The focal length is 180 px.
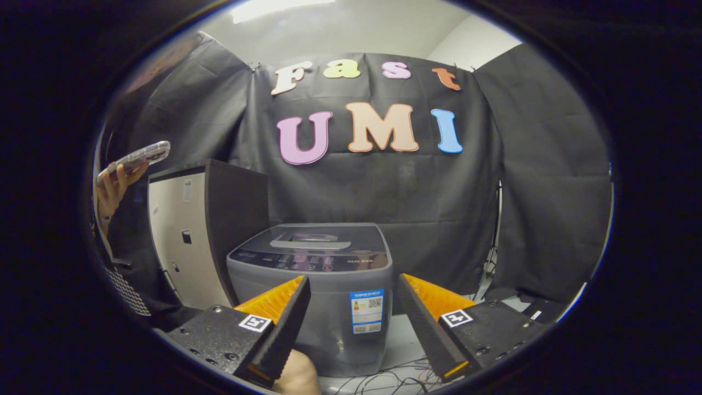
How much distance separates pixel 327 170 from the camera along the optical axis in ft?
1.148

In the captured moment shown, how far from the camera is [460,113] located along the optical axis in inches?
13.03

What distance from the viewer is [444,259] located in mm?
363

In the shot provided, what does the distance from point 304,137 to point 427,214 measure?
0.317 metres

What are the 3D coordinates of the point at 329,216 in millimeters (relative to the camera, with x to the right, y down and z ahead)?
(-53, 28, 359)

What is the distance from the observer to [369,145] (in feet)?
1.102

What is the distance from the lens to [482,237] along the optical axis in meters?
0.378

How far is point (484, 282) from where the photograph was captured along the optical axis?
1.376 feet

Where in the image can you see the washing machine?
[323,285]

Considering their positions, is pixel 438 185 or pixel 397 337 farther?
pixel 438 185

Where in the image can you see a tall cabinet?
(186, 236)

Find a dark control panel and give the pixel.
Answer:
[310,260]

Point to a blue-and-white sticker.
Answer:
(367, 311)

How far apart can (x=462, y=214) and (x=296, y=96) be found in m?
0.493

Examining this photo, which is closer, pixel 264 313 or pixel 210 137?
pixel 264 313

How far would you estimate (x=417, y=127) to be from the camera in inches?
13.02

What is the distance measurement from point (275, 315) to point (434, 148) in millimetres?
397

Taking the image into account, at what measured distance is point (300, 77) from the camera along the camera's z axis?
0.324 metres

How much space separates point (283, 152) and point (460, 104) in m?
0.454

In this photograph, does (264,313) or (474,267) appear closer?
(264,313)

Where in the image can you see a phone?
(137, 159)

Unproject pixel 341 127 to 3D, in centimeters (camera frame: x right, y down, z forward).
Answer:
(-2.8, -18.1, 33.6)
